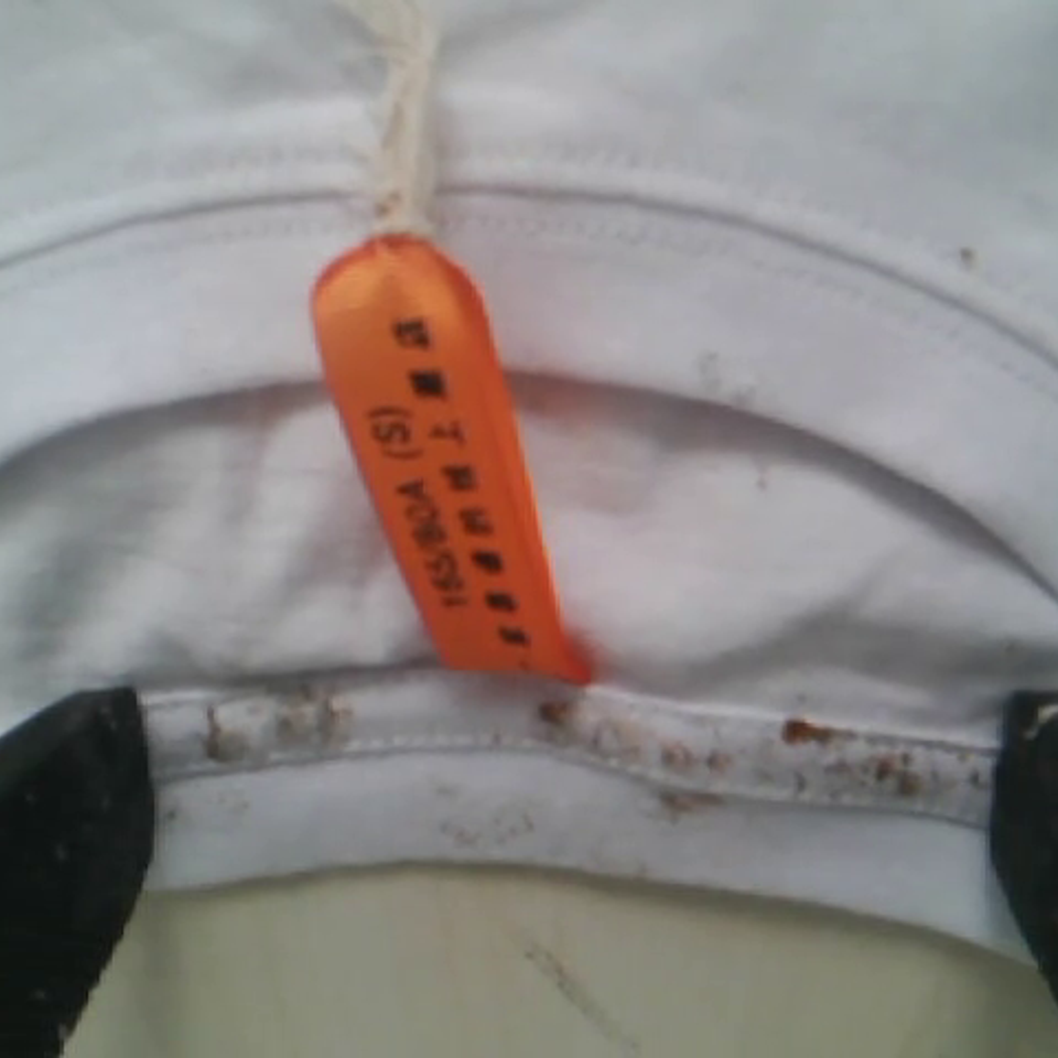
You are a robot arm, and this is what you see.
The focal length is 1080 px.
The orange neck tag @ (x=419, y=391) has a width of 1.5 cm.
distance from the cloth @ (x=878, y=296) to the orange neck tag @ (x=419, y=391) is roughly 4.6 cm
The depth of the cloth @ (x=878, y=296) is 10.7 cm.
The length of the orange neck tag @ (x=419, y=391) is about 4.6 cm.
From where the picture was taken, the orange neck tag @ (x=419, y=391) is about 9.7 cm away.
